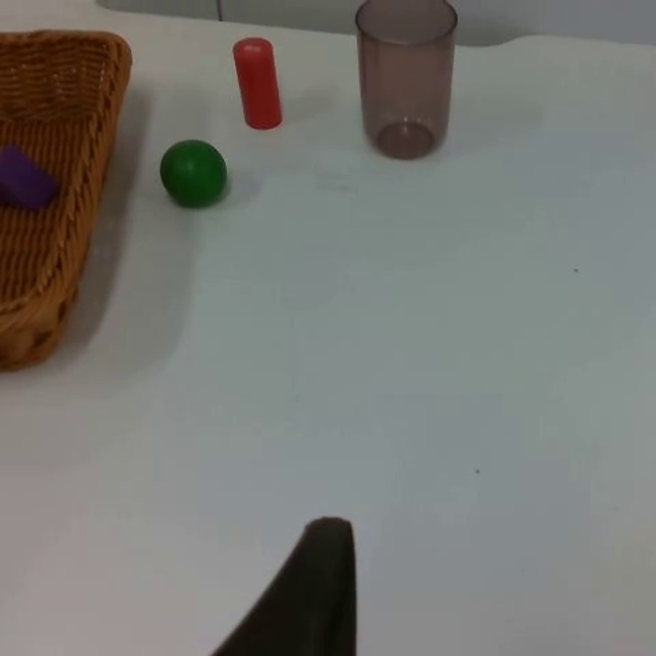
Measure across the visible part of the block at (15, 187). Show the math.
Physical span ≈ 3.5 cm
Endpoints: (2, 204), (35, 164)
Span in the image = √((35 − 2)² + (204 − 164)²) = 52 px
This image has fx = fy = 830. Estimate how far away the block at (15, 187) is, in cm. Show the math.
Depth = focal length × physical span / span in the image = 830 × 3.5 / 52 = 55.9 cm
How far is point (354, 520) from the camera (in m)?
0.424
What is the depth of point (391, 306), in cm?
52.5
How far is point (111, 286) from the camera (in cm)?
53.8
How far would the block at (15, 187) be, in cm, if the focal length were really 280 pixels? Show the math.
Depth = focal length × physical span / span in the image = 280 × 3.5 / 52 = 18.8 cm
